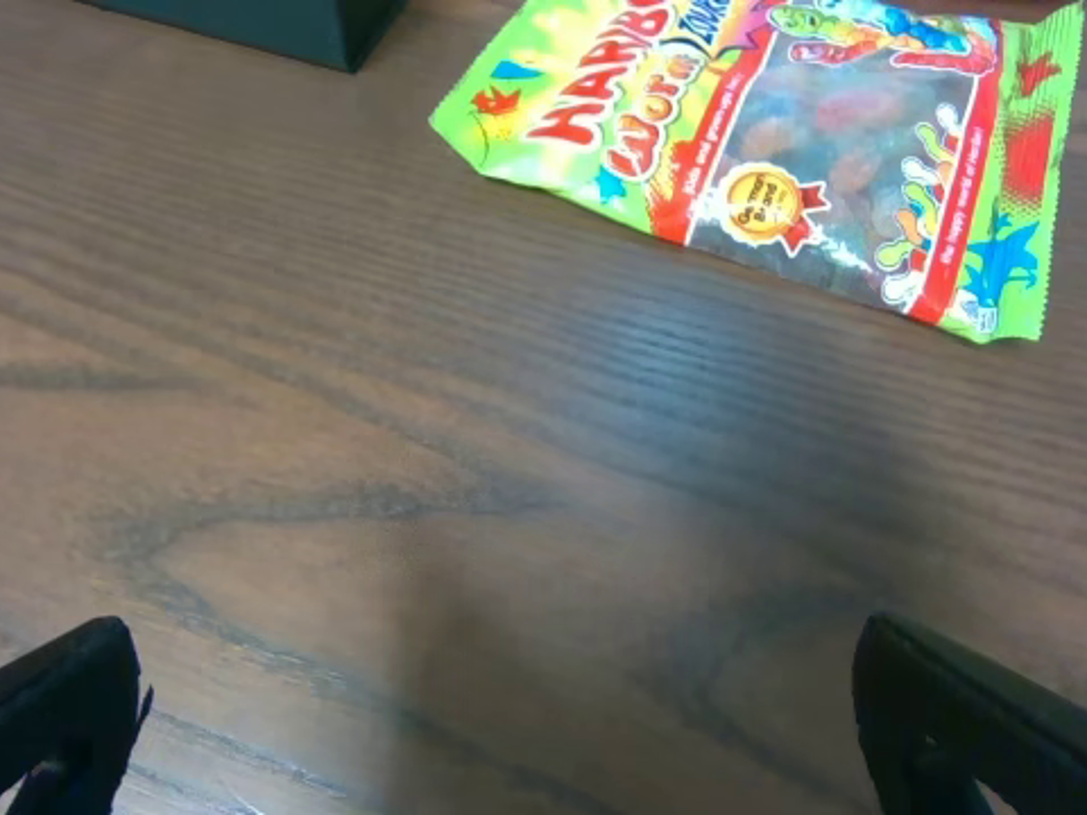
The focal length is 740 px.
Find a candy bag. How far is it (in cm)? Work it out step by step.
Position in the image: (820, 136)
Edges: (468, 160), (1059, 173)
Size in pixels = √((1059 − 468)² + (173 − 160)²) = 591 px
Actual size ≈ 18.2 cm
Distance from the camera = focal length × actual size / size in pixels = 740 × 18.2 / 591 = 22.8 cm
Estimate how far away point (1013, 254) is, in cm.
21.0
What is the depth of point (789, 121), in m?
0.227
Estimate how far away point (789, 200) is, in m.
0.216
